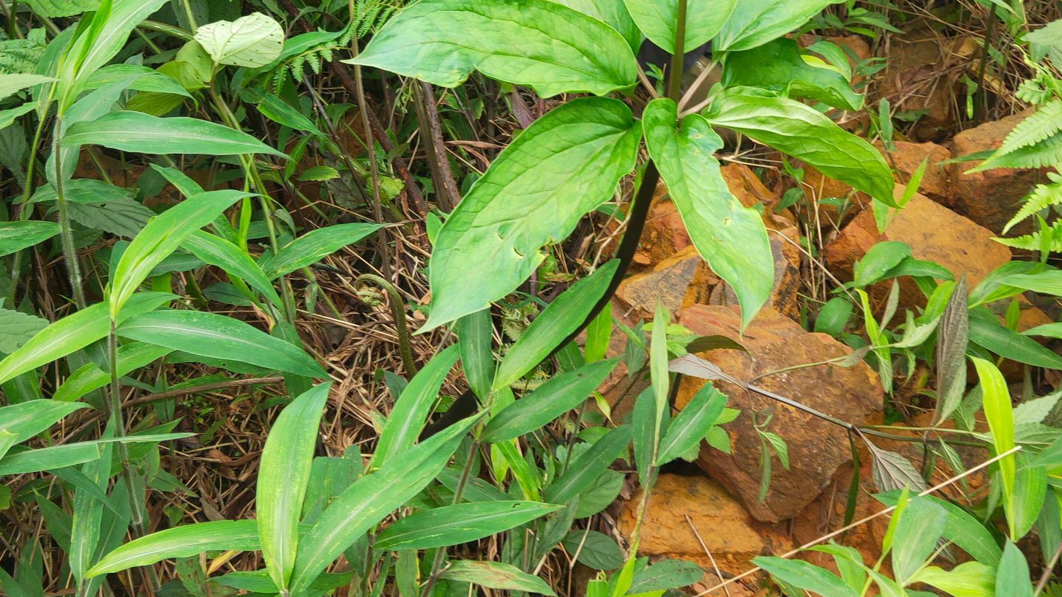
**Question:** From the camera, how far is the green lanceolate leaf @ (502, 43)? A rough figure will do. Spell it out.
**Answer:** twenty-six inches

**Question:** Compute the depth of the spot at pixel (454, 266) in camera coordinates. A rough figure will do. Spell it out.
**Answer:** twenty-five inches

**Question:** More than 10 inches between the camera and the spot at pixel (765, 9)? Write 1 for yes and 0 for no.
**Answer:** 1

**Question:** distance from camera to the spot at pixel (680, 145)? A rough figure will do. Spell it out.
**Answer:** twenty-six inches

